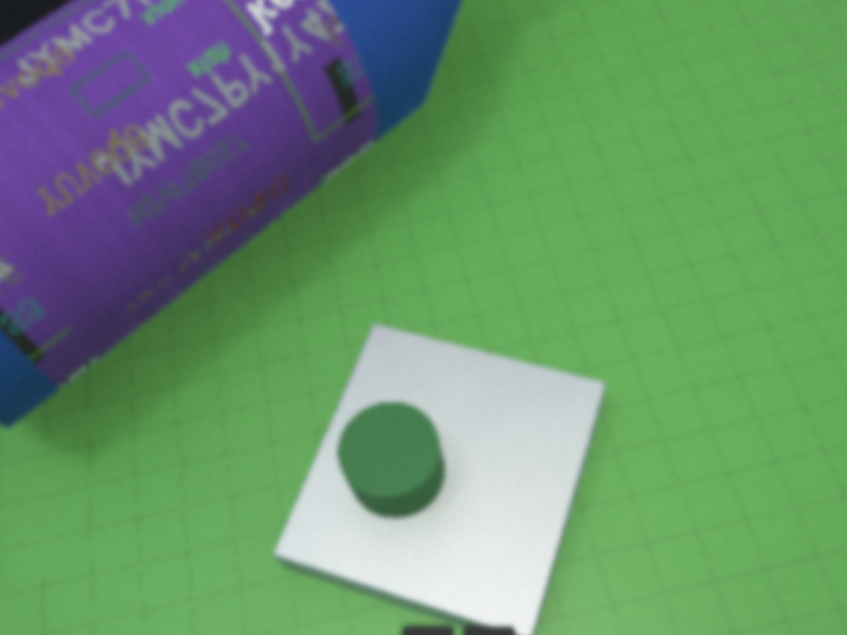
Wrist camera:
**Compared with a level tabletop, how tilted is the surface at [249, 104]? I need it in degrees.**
58

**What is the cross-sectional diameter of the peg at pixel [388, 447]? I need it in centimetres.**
2.2

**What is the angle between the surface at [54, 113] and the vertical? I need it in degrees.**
68

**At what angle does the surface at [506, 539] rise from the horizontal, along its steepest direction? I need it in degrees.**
0

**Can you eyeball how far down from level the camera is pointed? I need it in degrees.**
57

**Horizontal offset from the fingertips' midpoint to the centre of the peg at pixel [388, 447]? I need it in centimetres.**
5.5

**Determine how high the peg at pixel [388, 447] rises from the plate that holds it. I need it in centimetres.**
1.4

